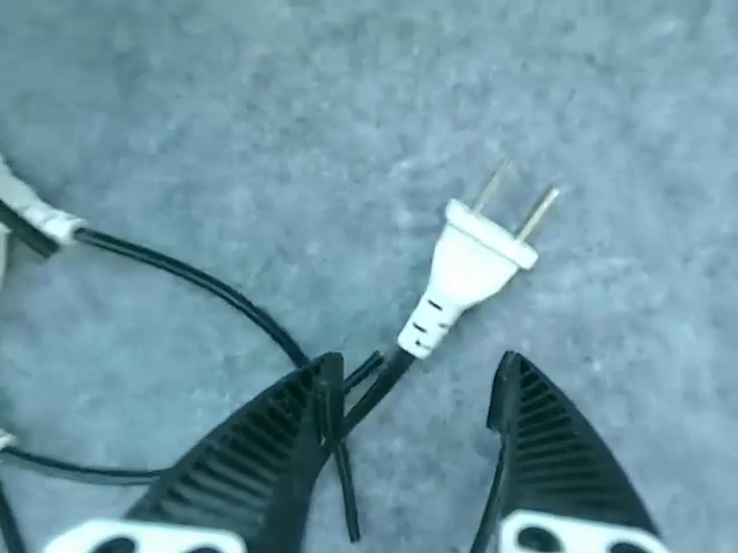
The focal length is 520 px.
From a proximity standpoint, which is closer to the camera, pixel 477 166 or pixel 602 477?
pixel 602 477

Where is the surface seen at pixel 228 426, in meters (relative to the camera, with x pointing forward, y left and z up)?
(0.097, 0.029, -0.028)

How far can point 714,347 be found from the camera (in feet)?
0.410

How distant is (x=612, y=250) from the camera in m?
0.125

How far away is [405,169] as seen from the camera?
13.3cm

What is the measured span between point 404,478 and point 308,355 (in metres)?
0.046

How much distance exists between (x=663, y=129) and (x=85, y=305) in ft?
0.560

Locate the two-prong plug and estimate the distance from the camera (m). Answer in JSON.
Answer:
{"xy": [474, 267], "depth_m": 0.124}

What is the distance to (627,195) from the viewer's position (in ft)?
0.399

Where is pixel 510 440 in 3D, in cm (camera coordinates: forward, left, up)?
(9.4, -2.3, -3.0)

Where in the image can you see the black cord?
[389, 372]

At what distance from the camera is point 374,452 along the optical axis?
0.506 feet

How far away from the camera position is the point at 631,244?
12.4cm

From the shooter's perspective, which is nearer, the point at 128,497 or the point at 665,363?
the point at 665,363

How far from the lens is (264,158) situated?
0.141 metres

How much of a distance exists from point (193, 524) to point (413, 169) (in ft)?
0.300

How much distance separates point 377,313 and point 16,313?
0.125m

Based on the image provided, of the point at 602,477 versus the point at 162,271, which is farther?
the point at 162,271

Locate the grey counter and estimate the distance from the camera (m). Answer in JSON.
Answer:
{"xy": [634, 93], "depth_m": 0.117}

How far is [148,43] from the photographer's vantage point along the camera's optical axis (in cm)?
14.1
